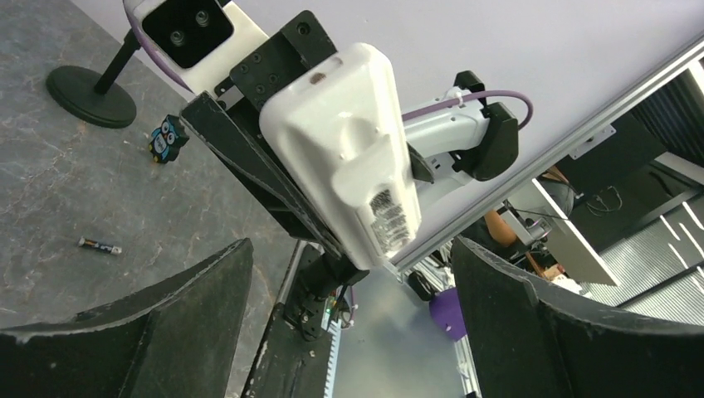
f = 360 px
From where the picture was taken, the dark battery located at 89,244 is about 39.3 centimeters away.
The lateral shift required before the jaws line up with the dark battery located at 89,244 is 29.5 centimeters to the left.
